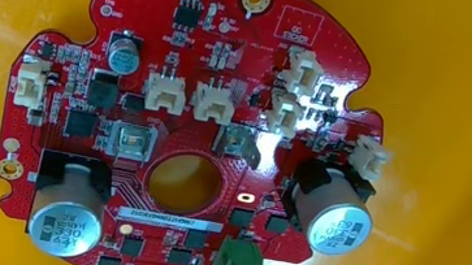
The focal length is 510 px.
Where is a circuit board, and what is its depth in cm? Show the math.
Position in the image: (189, 130)
Opposite edges: (11, 67), (374, 196)
Size in pixels = sqrt((374 - 11)**2 + (196 - 67)**2) = 385 px
True size ~ 9.0 cm
Depth = focal length * true size / size in pixels = 510 * 9.0 / 385 = 11.9 cm
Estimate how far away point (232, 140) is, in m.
0.12
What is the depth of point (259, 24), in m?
0.11
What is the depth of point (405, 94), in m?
0.14
